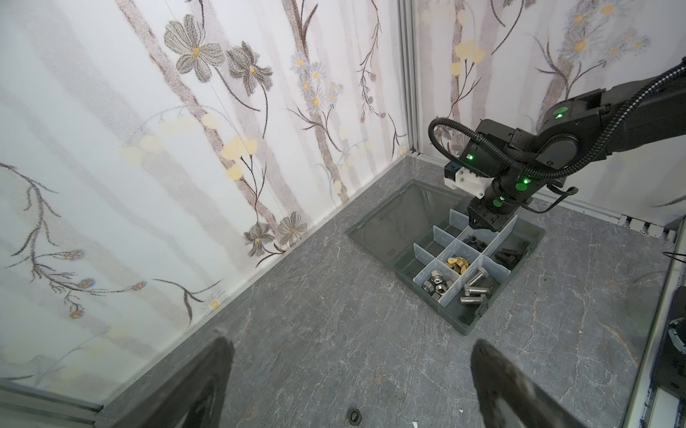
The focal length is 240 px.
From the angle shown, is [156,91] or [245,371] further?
[245,371]

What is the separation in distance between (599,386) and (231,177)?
78.8 cm

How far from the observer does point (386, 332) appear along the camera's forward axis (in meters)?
0.500

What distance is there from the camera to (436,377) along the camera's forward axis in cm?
43.1

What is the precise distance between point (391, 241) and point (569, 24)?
584mm

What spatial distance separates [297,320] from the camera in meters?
0.559

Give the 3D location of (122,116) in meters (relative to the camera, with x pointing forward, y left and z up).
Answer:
(0.420, 0.401, 0.157)

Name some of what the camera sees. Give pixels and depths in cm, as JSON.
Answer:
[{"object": "loose nut", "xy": [354, 416], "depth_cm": 41.8}, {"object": "box", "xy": [465, 325], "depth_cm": 44.6}]

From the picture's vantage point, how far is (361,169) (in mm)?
849

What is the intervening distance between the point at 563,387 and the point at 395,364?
0.882ft

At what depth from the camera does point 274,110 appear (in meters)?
0.587

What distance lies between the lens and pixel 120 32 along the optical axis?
38.3 centimetres

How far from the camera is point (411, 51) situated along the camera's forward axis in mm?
766

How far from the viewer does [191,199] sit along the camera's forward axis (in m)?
0.539

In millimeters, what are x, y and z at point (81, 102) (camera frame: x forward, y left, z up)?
(383, 431, 164)

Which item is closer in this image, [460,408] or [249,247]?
[460,408]

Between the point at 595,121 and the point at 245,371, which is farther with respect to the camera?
the point at 245,371

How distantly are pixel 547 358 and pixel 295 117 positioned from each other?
71.1 centimetres
